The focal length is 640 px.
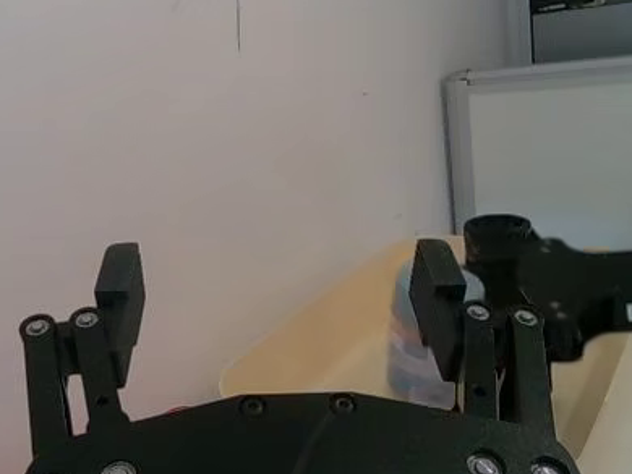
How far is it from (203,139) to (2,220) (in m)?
0.207

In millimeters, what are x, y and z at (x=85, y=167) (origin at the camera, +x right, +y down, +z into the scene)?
(-169, -51, 453)

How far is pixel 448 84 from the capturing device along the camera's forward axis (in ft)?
3.412

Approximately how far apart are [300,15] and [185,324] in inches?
13.80

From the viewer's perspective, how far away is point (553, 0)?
1.372 meters

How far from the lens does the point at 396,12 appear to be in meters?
0.878

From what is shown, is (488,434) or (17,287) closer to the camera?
(488,434)

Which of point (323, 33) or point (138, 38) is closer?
point (138, 38)

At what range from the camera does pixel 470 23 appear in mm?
1148

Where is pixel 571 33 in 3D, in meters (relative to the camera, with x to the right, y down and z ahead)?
(0.543, -0.436, 1.373)

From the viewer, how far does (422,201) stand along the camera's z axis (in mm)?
999

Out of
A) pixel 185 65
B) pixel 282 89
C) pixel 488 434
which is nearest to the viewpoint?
pixel 488 434

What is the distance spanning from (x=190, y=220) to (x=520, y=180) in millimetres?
618

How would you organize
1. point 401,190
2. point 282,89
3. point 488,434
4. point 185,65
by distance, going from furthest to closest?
point 401,190
point 282,89
point 185,65
point 488,434

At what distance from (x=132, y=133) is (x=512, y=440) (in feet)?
1.390

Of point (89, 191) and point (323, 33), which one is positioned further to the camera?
point (323, 33)

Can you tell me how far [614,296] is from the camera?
0.389 m

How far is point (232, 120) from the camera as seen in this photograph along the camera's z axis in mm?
594

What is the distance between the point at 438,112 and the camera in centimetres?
104.0

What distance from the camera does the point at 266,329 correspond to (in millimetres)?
660

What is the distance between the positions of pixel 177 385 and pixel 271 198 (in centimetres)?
21.2

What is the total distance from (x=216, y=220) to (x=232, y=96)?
11.8cm

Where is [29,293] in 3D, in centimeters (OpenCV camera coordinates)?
(-19.4, 3.9, 42.2)
